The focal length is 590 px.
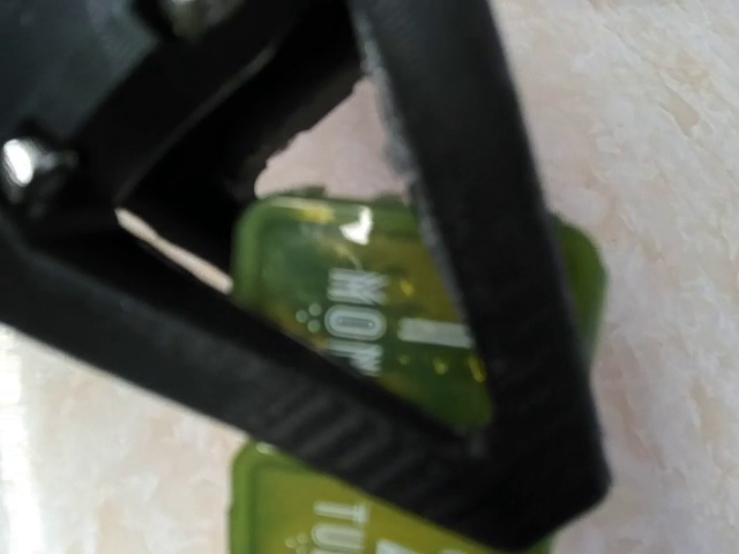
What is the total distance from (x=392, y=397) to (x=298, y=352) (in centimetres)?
1.1

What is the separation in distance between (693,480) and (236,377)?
0.298m

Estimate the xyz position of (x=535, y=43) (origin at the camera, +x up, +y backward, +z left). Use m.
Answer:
(0.153, -0.362, -0.112)

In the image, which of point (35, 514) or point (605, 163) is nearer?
point (35, 514)

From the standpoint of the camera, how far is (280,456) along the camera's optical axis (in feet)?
0.223

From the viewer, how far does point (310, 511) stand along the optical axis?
0.224 ft

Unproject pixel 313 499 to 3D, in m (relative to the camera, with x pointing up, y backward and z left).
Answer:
(-0.027, -0.068, 0.006)

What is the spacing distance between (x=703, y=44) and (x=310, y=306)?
18.45 inches

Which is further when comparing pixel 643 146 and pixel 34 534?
pixel 643 146

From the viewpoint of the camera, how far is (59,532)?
21.5cm

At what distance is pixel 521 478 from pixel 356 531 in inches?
0.88

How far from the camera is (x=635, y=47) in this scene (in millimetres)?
381

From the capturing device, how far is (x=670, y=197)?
1.098 ft

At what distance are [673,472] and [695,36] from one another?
331 millimetres

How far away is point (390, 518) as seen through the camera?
6.7cm

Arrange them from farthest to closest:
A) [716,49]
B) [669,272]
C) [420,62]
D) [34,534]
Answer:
[716,49]
[669,272]
[34,534]
[420,62]

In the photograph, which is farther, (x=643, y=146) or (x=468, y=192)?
(x=643, y=146)

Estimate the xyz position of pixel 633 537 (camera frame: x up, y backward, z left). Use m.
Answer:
(-0.125, -0.255, -0.130)

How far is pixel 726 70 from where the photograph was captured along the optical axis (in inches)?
15.54

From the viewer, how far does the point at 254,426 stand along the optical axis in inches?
2.23

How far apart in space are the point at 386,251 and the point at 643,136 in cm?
34.7

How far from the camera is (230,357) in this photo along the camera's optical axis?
0.054 metres

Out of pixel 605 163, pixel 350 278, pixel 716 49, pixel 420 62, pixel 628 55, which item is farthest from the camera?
pixel 716 49
